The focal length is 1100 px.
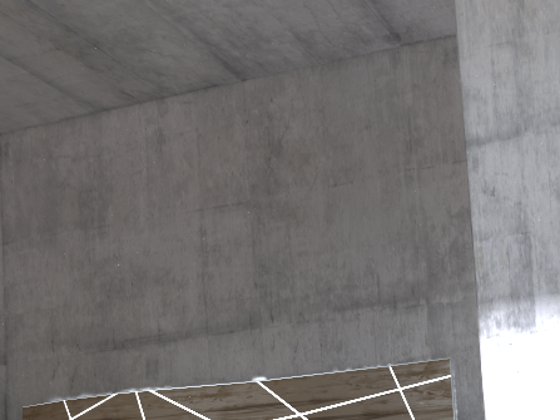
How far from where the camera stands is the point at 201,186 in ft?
28.4

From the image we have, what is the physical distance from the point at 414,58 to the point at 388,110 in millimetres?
408

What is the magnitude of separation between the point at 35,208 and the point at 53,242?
1.10ft

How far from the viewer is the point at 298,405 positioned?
7816 millimetres

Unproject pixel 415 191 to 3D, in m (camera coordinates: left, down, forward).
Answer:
(-0.95, -0.13, 7.89)

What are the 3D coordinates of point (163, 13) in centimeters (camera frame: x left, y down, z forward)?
(73, -124, 768)

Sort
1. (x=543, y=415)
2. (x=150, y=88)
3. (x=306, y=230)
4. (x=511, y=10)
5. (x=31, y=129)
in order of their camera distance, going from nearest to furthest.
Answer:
(x=543, y=415)
(x=511, y=10)
(x=306, y=230)
(x=150, y=88)
(x=31, y=129)

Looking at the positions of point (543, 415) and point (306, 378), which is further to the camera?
point (306, 378)

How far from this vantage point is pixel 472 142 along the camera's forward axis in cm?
413

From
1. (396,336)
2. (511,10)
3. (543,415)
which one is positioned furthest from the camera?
(396,336)

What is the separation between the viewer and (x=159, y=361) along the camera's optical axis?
843 cm

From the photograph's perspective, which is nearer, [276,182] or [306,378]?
[306,378]

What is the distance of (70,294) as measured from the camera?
8.91 meters

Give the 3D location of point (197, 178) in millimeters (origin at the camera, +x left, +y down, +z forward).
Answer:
(615, -218, 8670)

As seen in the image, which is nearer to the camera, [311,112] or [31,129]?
[311,112]

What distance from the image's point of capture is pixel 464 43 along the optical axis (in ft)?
13.9

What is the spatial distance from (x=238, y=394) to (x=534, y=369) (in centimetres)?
441

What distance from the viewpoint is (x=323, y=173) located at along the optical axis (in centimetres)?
822

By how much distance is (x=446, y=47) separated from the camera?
806 cm

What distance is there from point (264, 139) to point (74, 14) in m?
1.62

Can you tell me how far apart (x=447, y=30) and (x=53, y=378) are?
157 inches

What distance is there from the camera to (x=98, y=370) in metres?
8.64

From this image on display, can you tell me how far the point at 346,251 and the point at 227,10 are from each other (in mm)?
1779
